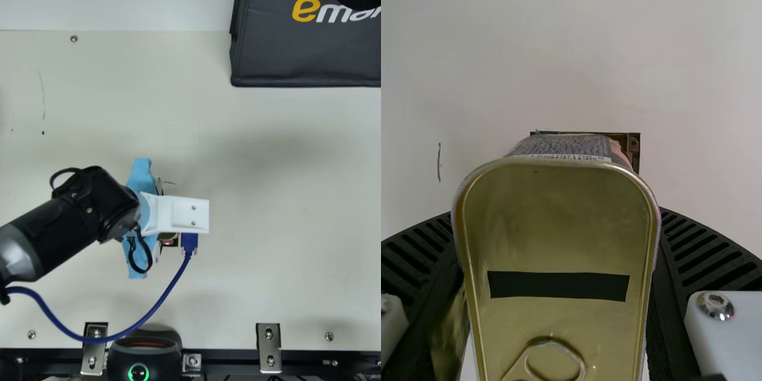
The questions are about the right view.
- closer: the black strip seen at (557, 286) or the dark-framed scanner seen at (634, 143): black strip
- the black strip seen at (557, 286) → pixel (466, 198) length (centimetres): 4
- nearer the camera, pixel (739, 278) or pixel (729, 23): pixel (739, 278)
